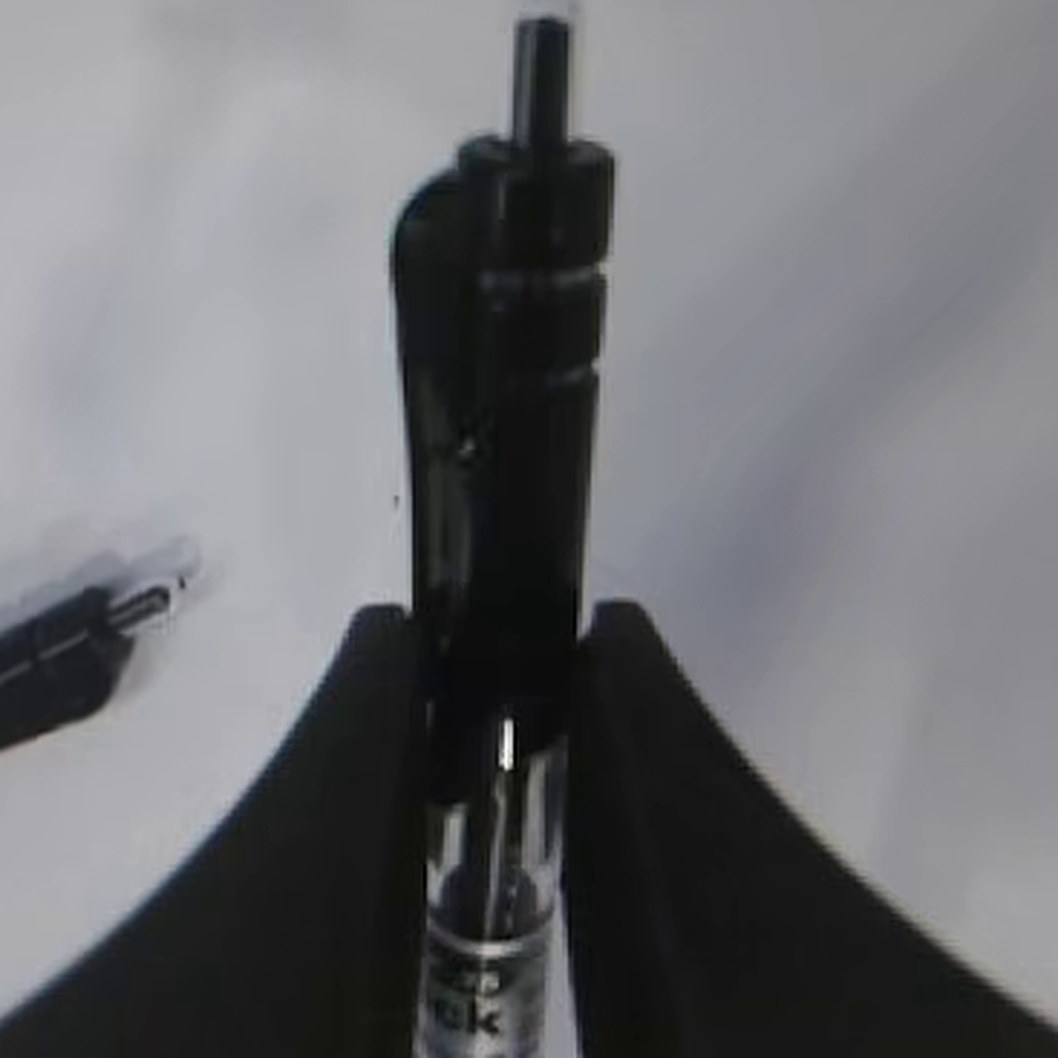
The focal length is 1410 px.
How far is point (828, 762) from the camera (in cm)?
19.9
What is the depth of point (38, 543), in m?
0.203
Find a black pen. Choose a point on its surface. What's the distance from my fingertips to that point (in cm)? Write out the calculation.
Where the fingertips would meet: pixel (489, 645), depth ≈ 12.1 cm
Black pen: pixel (511, 379), depth ≈ 10.2 cm
Ahead = object depth - fingertip depth = 10.2 - 12.1 = -1.9 cm
Right of the fingertips ≈ 0.2 cm
Down from the fingertips ≈ -2.3 cm
Distance = √(ahead² + right² + down²) = √((-1.9)² + 0.2² + (-2.3)²) = 3.0 cm
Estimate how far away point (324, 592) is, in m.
0.201
